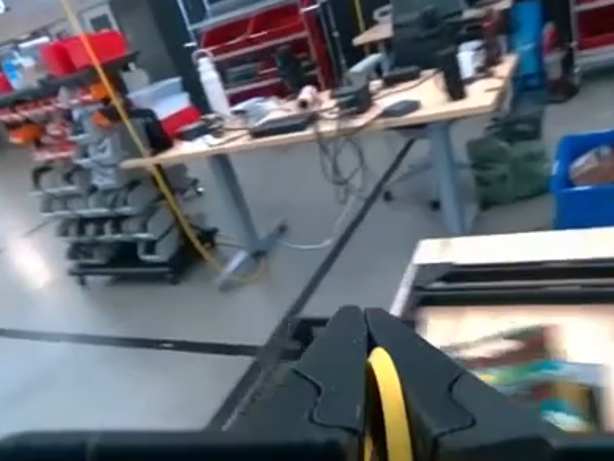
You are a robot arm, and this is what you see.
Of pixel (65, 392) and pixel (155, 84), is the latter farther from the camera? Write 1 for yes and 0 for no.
1
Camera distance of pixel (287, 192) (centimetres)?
Approx. 375cm
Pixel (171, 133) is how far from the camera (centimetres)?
Approx. 259cm
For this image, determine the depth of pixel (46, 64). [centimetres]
Approx. 256cm
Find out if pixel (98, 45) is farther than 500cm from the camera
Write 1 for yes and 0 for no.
0
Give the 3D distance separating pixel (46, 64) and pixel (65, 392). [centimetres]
Approx. 159cm
